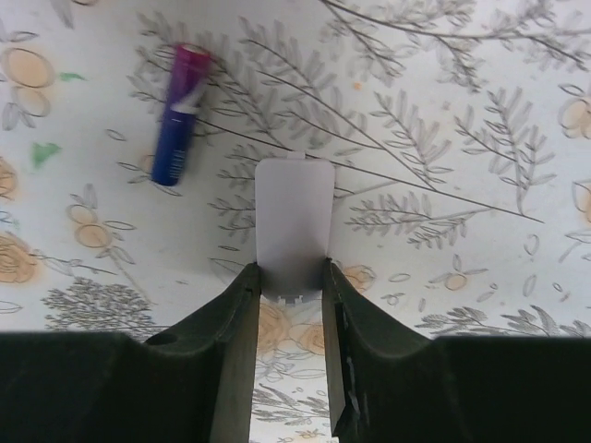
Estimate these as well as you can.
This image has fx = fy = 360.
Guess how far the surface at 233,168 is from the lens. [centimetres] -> Approximately 12.5 centimetres.
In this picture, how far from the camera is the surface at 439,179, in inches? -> Roughly 5.1 inches.
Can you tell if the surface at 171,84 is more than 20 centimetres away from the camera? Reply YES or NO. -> NO
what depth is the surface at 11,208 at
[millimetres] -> Roughly 131 millimetres.
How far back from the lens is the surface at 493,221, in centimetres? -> Roughly 14.0 centimetres from the viewpoint.
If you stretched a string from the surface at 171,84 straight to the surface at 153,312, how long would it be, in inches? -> About 4.1 inches, straight-line.
